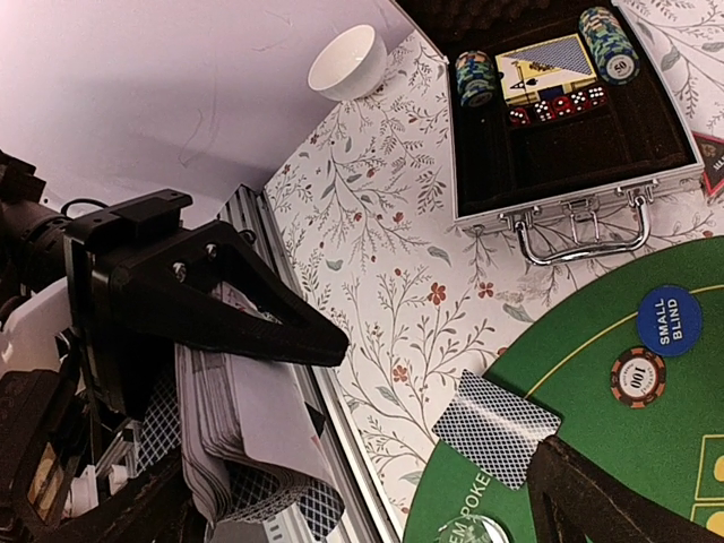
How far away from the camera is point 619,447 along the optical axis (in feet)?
0.65

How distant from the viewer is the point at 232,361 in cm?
11.4

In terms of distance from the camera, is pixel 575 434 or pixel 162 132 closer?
pixel 575 434

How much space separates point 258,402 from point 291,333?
0.03 meters

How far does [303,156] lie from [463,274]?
0.33 meters

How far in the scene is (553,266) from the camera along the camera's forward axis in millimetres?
273

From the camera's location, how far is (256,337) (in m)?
0.12

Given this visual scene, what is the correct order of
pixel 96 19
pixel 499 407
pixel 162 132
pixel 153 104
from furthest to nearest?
1. pixel 162 132
2. pixel 153 104
3. pixel 96 19
4. pixel 499 407

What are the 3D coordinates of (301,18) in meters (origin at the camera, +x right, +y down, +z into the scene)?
(-0.092, -0.367, 0.479)

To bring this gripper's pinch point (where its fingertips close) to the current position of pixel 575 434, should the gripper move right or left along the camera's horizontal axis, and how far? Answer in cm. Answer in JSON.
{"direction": "right", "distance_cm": 14.3}

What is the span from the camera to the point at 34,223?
13.9 cm

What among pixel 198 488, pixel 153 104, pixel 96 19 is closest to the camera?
pixel 198 488

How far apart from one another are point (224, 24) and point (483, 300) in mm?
495

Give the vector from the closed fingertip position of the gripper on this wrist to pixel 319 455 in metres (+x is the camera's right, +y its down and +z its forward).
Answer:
(-0.014, 0.000, 0.007)

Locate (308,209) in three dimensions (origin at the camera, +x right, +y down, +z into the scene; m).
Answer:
(-0.072, -0.077, 0.494)

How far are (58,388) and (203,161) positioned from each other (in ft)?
1.90

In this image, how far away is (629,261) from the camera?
0.23 m

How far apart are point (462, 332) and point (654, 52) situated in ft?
1.07

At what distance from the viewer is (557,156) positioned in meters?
0.29

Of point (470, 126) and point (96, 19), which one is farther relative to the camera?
point (96, 19)

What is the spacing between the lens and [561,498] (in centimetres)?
7.6

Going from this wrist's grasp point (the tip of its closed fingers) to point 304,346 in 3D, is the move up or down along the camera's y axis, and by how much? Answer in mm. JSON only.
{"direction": "up", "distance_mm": 27}

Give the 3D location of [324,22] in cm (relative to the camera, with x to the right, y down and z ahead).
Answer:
(-6.0, -37.0, 49.4)

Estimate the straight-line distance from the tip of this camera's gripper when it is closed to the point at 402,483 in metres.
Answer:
0.24

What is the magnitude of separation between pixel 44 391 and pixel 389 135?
0.43 meters

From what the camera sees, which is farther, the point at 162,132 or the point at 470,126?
the point at 162,132

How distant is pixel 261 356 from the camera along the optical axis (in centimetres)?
12.1
